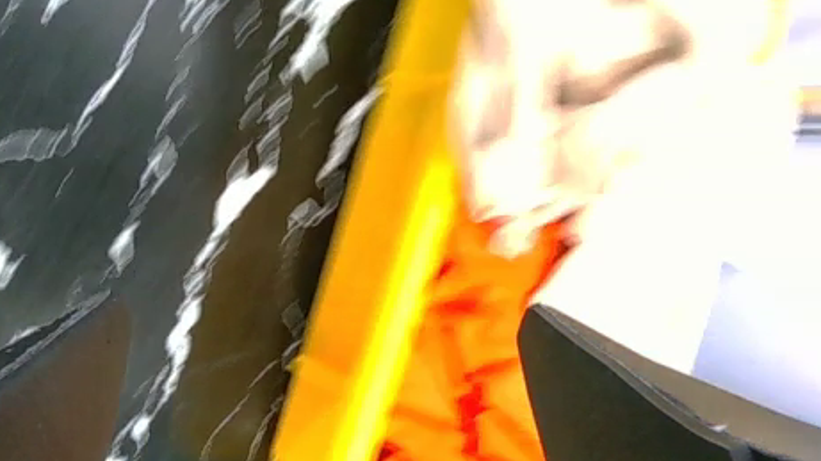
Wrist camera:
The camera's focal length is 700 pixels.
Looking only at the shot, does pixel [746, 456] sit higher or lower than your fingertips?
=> lower
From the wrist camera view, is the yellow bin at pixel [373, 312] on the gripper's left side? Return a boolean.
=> false
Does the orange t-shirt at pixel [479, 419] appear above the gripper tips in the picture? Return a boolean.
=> false
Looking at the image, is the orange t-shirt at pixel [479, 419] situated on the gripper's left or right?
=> right
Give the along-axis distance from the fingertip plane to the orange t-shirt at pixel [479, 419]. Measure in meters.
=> 0.054
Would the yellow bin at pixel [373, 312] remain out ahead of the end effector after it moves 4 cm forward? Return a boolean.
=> true
